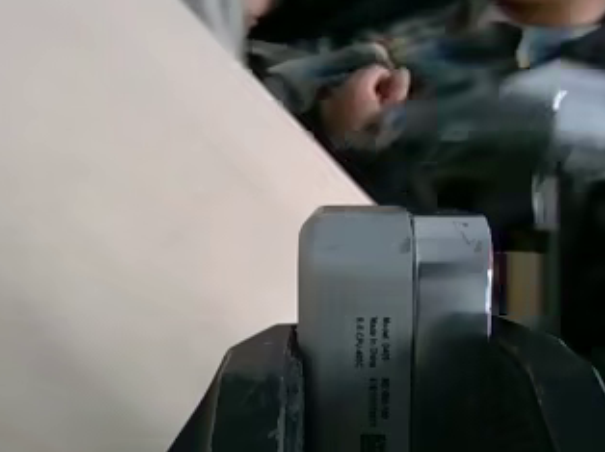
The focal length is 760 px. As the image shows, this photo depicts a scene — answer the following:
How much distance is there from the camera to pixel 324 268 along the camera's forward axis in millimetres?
92

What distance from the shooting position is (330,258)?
0.092 metres

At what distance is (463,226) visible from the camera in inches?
3.81

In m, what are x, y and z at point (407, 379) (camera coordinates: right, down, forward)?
(0.013, 0.019, 0.090)

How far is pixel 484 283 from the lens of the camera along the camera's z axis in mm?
92

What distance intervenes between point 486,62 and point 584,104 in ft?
2.903

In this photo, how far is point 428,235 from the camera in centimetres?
9.4

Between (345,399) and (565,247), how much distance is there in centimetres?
8.1

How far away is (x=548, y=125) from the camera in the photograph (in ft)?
0.505

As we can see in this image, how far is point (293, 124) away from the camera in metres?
0.725

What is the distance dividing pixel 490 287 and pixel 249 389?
3.3 cm

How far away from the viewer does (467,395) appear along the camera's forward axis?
9.1 cm

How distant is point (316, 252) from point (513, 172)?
7.9 cm

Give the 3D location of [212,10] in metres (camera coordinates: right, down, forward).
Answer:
(-0.093, -0.221, 0.810)

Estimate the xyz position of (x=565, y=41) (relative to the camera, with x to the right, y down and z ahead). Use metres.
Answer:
(0.331, -0.232, 0.977)

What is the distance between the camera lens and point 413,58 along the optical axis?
1.033 metres
